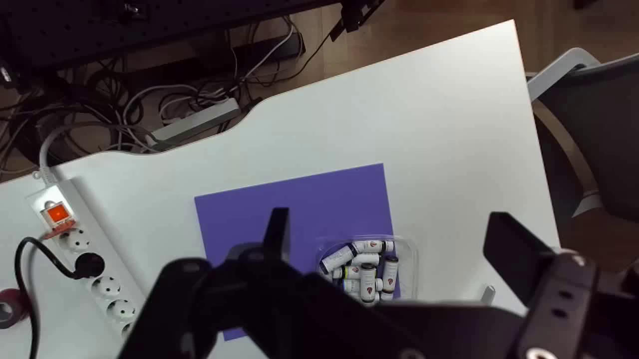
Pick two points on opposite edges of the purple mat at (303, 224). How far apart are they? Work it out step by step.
Physical span ~ 32.4 cm
Edges: (204, 243), (389, 209)
Span in pixels = sqrt((389 - 204)**2 + (243 - 209)**2) = 188 px
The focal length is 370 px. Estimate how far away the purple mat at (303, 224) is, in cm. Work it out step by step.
Distance from the camera = focal length * physical span / span in pixels = 370 * 32.4 / 188 = 63.8 cm
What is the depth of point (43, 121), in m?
1.20
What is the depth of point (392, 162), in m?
0.65
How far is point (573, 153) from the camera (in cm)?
109.6
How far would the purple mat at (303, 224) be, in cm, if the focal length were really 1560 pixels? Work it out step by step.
Distance from the camera = focal length * physical span / span in pixels = 1560 * 32.4 / 188 = 268.9 cm
